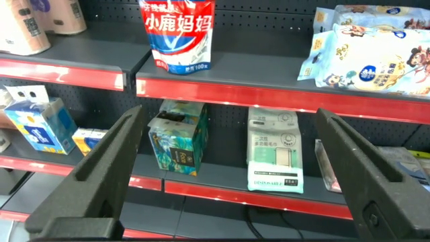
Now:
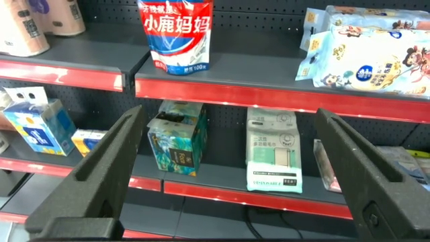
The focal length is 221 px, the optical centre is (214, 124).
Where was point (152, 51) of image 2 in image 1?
[154, 50]
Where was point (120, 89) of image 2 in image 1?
[121, 88]
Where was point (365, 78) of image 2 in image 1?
[368, 78]
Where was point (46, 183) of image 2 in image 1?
[46, 182]
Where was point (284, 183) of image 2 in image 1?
[285, 183]
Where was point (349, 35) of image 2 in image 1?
[352, 34]
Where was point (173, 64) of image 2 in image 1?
[174, 64]
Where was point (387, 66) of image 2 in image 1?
[390, 66]
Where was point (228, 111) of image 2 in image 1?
[229, 110]
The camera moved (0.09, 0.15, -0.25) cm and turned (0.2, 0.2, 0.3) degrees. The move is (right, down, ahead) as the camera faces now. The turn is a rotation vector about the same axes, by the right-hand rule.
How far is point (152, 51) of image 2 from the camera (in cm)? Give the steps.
Match in image 1: (154, 50)
Lens distortion: small
With the camera's turn undone = (154, 50) rotated by (-0.2, -0.2, -0.3) degrees = (153, 51)
Parallax in x = 153 - 152 = 1 px, too small to triangulate
Depth: about 46.3 cm
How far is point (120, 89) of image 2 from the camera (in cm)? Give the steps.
Match in image 1: (121, 88)
Lens distortion: small
With the camera's turn undone = (121, 88) rotated by (-0.2, -0.2, -0.3) degrees = (120, 89)
Parallax in x = 120 - 120 = 0 px, too small to triangulate
Depth: about 45.5 cm
